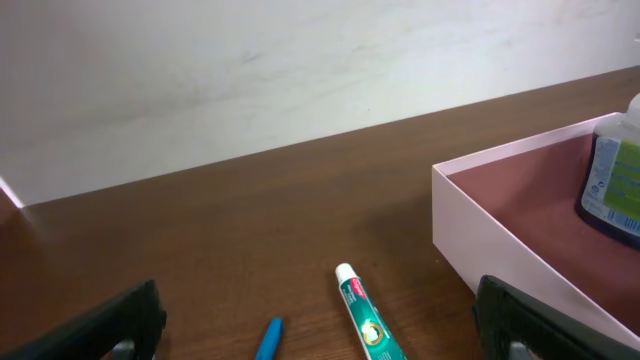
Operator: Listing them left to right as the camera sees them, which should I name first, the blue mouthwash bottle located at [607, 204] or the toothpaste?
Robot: the toothpaste
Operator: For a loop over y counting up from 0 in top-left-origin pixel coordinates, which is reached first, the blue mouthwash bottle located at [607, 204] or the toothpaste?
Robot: the blue mouthwash bottle
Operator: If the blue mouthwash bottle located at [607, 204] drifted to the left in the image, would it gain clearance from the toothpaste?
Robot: no
